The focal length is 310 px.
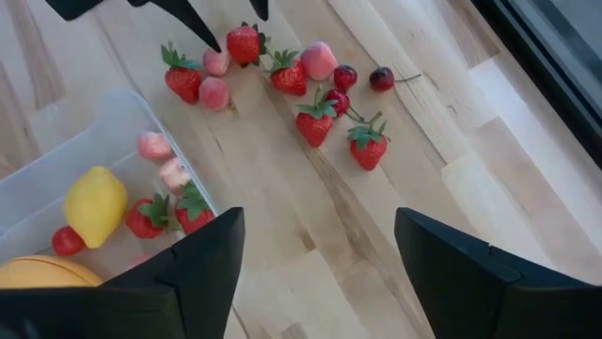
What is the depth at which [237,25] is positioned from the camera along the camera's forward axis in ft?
1.011

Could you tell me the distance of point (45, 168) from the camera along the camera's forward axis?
0.895ft

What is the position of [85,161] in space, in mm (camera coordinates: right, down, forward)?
(-195, -6, 275)

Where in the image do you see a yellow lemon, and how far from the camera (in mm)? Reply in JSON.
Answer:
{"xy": [95, 206], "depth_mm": 232}

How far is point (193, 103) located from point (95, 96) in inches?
3.72

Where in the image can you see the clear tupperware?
[38,179]

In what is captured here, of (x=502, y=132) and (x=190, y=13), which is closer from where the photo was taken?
(x=190, y=13)

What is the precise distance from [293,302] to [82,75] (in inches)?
11.40

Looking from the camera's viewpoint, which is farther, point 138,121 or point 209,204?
point 138,121

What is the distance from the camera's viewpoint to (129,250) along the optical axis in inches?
10.31

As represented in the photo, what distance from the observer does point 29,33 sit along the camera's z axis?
300 millimetres

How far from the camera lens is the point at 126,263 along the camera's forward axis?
0.851ft

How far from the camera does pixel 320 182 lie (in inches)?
10.99

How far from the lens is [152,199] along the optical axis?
270 mm

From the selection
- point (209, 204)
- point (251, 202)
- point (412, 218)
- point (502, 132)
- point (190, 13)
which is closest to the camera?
point (412, 218)

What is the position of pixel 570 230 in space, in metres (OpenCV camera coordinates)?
(0.248, 0.057, 0.278)

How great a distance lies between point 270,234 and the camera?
0.269m

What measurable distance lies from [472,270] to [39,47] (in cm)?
39.7

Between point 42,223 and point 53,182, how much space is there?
3.6cm
